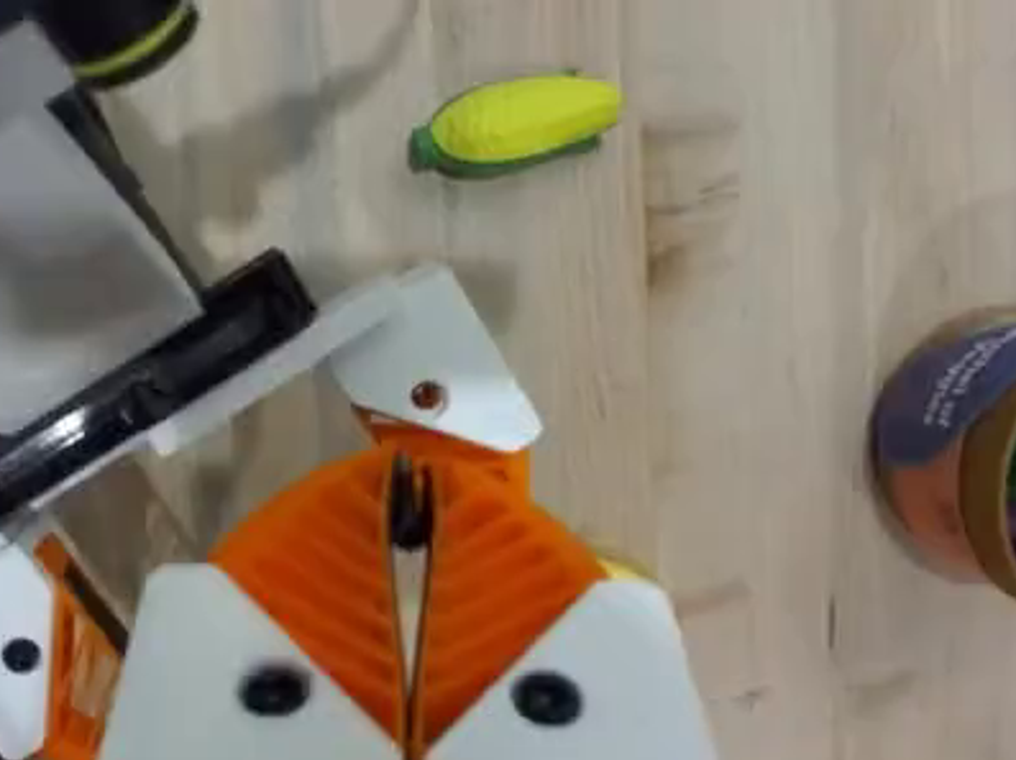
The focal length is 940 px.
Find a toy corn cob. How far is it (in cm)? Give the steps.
Pixel: (515, 124)
Edge pixels: (409, 150), (620, 97)
Size in the image = sqrt((620 - 409)^2 + (150 - 97)^2) = 218 px
True size: about 9.2 cm
Depth = focal length * true size / size in the image = 940 * 9.2 / 218 = 39.7 cm
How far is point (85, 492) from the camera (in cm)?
42.2
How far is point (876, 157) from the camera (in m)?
0.435
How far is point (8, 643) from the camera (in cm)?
25.0
